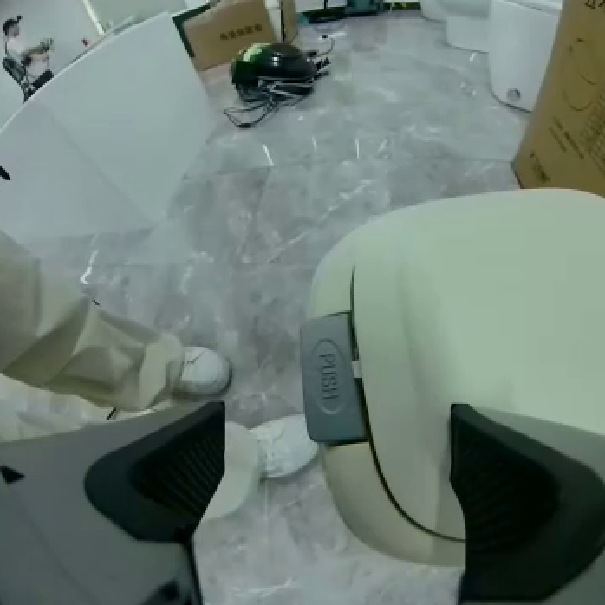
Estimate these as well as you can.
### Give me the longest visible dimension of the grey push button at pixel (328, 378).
Roughly 6.3 cm.

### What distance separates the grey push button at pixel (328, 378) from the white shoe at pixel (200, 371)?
Roughly 47.3 cm.

